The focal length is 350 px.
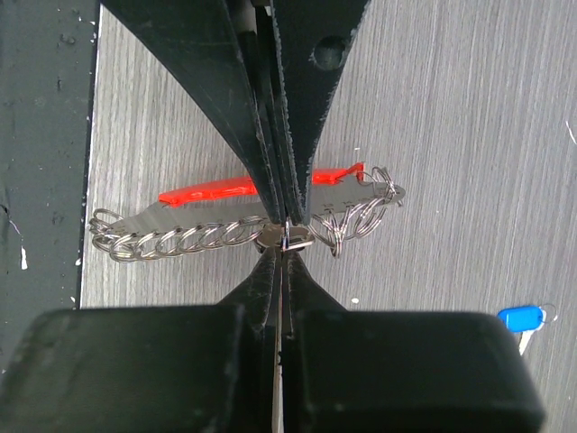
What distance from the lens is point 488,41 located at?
27.2 centimetres

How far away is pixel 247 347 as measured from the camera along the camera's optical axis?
0.043m

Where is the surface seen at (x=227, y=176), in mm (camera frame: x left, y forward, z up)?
(41, 235, 26)

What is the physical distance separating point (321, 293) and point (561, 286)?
1.089ft

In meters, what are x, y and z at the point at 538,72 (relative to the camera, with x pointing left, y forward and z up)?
(-0.204, 0.287, 0.118)

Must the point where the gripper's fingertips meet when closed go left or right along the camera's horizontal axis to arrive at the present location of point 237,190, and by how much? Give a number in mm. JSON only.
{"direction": "left", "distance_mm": 27}

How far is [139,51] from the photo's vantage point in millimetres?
212

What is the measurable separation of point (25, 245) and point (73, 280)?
0.033m

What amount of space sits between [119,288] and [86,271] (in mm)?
22

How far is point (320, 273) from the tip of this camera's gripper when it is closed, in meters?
0.116

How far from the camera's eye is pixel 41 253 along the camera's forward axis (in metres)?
0.212

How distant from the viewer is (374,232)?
26.6cm

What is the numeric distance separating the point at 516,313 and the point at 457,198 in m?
0.120

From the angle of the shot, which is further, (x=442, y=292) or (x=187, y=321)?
(x=442, y=292)

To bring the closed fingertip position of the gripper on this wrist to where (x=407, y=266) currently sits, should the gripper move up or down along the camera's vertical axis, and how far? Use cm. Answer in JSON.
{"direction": "down", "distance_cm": 2.2}

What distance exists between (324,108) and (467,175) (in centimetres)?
23.3

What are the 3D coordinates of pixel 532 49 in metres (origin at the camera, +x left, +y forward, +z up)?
(-0.196, 0.283, 0.135)

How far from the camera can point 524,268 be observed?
0.307 m

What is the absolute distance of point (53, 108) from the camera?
0.672ft

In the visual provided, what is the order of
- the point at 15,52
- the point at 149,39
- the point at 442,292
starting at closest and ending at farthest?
1. the point at 149,39
2. the point at 15,52
3. the point at 442,292

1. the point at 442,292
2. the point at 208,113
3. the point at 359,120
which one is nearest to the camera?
the point at 208,113

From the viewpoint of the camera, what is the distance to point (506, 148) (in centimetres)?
28.7

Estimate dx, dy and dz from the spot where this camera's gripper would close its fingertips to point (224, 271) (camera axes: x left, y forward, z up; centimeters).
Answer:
(4.2, 9.2, -2.0)

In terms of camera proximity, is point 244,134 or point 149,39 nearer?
point 149,39

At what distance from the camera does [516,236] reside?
0.986ft
